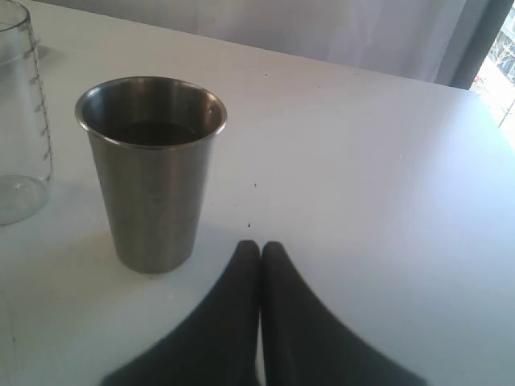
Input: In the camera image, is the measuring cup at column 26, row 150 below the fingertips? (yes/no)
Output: No.
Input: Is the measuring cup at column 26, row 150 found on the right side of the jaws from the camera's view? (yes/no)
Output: No.
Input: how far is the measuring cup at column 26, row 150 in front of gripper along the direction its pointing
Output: Around 182 mm.
